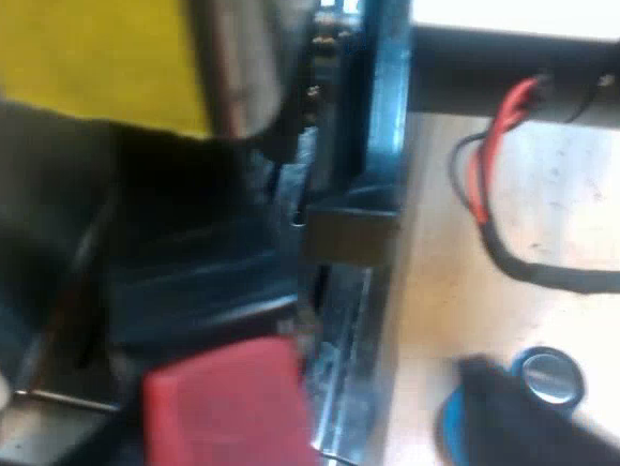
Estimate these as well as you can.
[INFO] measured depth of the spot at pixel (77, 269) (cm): 26.2
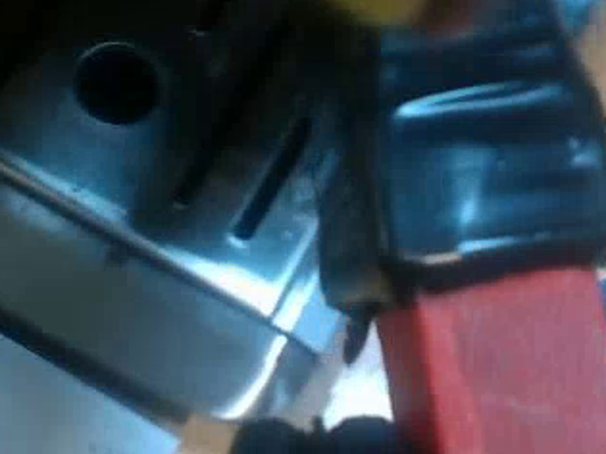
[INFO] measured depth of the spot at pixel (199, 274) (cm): 24.7
